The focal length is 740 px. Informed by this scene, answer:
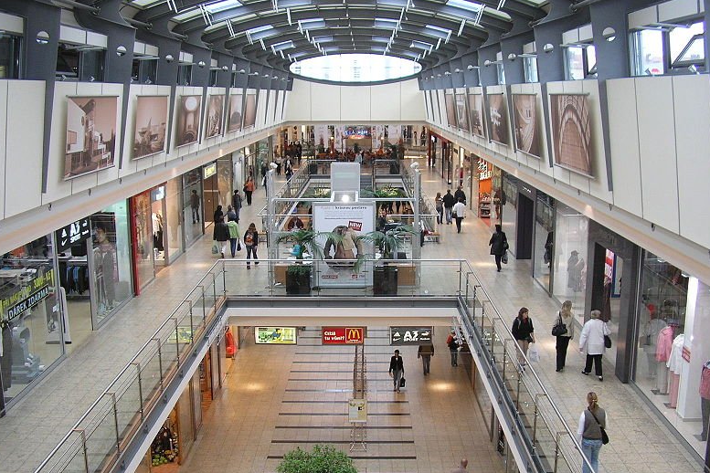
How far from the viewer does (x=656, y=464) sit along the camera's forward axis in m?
9.19

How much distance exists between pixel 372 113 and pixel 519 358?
33535mm

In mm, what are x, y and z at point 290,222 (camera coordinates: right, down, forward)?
(-1966, -429, 22553)

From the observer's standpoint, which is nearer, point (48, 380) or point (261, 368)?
point (48, 380)

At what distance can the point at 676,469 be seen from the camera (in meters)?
9.11

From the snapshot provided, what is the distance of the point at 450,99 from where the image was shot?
2700 cm

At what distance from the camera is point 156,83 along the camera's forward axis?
15.9 meters

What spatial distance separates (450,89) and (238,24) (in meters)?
9.28

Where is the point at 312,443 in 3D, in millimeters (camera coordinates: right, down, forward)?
(-954, 4700, 16897)

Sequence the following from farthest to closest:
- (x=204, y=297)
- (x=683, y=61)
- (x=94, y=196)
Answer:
(x=204, y=297), (x=94, y=196), (x=683, y=61)

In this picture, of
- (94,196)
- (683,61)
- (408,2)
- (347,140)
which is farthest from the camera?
(347,140)

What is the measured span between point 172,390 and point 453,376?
1065 cm

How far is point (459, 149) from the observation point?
3651 cm

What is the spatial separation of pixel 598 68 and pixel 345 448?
10.3 m

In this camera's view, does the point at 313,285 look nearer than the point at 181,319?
No

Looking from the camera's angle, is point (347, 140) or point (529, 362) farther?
point (347, 140)

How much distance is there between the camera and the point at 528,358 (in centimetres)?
1170

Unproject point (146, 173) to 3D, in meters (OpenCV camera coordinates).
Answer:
(-4.37, -1.31, 15.61)

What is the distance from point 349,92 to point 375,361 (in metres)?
23.5

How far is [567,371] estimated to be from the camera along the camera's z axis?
40.1 ft

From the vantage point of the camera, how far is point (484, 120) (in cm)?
1947

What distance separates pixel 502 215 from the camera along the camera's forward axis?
2408 cm

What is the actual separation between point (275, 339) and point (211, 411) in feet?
8.86
